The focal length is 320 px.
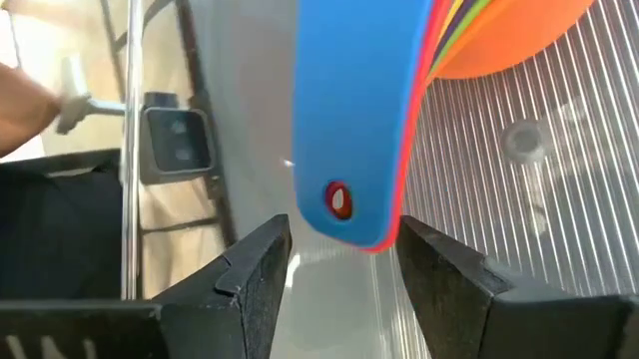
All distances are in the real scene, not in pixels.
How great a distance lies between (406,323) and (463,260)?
11.7 centimetres

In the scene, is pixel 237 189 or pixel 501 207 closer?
pixel 501 207

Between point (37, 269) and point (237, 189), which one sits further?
point (37, 269)

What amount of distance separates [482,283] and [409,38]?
0.052 m

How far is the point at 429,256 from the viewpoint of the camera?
3.18 inches

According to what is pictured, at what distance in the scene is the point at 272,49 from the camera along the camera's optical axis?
220 mm

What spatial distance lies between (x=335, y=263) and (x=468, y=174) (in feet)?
0.304

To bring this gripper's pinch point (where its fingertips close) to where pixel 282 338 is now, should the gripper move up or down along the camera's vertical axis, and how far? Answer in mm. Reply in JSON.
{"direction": "down", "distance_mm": 95}

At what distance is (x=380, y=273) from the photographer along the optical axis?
18.0 cm

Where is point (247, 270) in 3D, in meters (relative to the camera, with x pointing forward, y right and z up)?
(0.068, -0.015, -0.019)

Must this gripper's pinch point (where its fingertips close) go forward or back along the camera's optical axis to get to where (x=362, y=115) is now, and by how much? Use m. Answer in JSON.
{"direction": "back", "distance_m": 0.031}

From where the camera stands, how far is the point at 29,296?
477 mm

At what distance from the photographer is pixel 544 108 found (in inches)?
5.17

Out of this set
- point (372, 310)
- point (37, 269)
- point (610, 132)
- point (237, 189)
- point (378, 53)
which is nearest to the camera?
point (378, 53)

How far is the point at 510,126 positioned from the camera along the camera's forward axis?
0.454 feet

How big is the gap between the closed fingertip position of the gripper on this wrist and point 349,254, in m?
0.086

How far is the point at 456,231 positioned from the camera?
0.509 feet

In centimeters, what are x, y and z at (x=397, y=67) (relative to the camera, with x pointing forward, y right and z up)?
(7.1, 1.8, 2.5)

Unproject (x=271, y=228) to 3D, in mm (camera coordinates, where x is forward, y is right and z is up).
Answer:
(93, -13, -14)

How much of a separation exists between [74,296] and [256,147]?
0.479 metres

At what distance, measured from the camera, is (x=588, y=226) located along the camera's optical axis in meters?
0.127

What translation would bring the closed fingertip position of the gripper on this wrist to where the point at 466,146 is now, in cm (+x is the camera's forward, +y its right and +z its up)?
(4.0, 5.9, 3.4)

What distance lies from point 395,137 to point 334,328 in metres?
0.162

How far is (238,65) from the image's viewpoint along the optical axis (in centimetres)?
24.2

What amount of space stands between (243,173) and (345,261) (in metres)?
0.107

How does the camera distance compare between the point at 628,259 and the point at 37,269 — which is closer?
the point at 628,259

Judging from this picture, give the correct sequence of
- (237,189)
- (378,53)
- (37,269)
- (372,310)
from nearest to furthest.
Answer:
(378,53)
(372,310)
(237,189)
(37,269)
